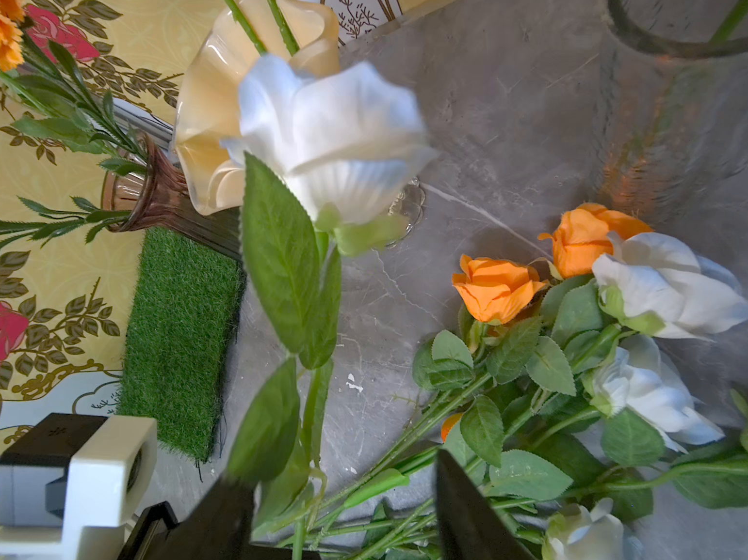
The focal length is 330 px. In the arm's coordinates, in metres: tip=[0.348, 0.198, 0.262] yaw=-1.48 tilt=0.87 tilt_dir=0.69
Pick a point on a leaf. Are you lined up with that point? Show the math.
Leaf: at (633, 442)
Going straight down, the gripper lands at: (489, 397)
Error right in the image ≈ 0.090 m
Error up in the image ≈ -0.021 m
Image right, in the arm's axes = (cos(yaw), sin(yaw)) = (cos(-1.48), sin(-1.48)) = (0.091, -0.996)
Image up, in the arm's axes = (-sin(yaw), cos(yaw)) = (0.996, 0.091)
Move = error right × image right + error up × image up = 0.090 × (0.091, -0.996) + (-0.021) × (0.996, 0.091) = (-0.013, -0.092) m
Target = tip + move = (0.348, 0.198) + (-0.013, -0.092) = (0.335, 0.106) m
Length of the move = √((-0.013)² + (-0.092)²) = 0.093 m
Lined up (within 0.02 m)? 0.093 ≥ 0.02, so no
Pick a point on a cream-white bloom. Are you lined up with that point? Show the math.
Cream-white bloom: at (669, 293)
Going straight down, the gripper lands at: (489, 397)
Error right in the image ≈ 0.111 m
Error up in the image ≈ 0.065 m
Image right, in the arm's axes = (cos(yaw), sin(yaw)) = (cos(-1.48), sin(-1.48)) = (0.091, -0.996)
Image up, in the arm's axes = (-sin(yaw), cos(yaw)) = (0.996, 0.091)
Move = error right × image right + error up × image up = 0.111 × (0.091, -0.996) + 0.065 × (0.996, 0.091) = (0.075, -0.105) m
Target = tip + move = (0.348, 0.198) + (0.075, -0.105) = (0.423, 0.093) m
Length of the move = √(0.075² + (-0.105)²) = 0.129 m
Lined up (within 0.02 m)? 0.129 ≥ 0.02, so no
